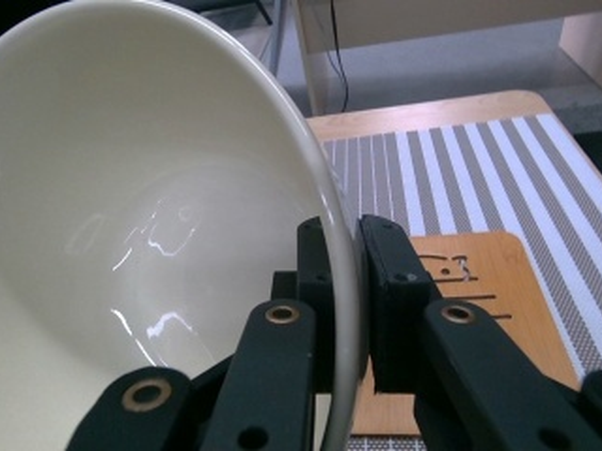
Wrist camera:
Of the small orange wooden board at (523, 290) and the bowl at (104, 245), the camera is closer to the bowl.
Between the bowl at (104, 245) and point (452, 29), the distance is 1549 mm.
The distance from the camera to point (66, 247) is 170 mm.
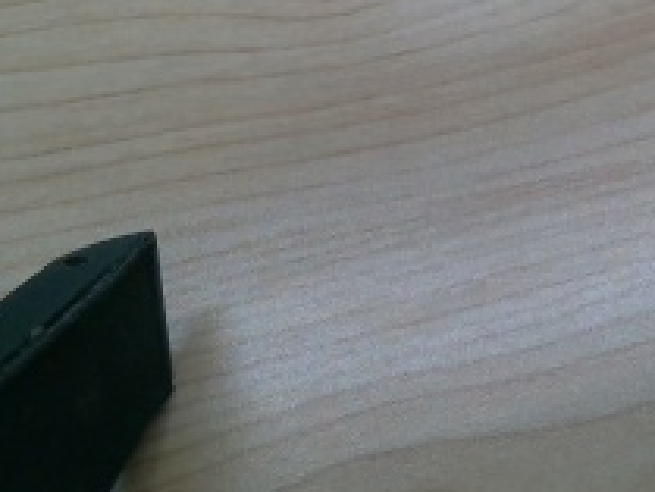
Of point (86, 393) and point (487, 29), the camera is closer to point (86, 393).
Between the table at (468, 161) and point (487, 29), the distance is 29 mm.
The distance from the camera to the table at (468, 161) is 113 mm.
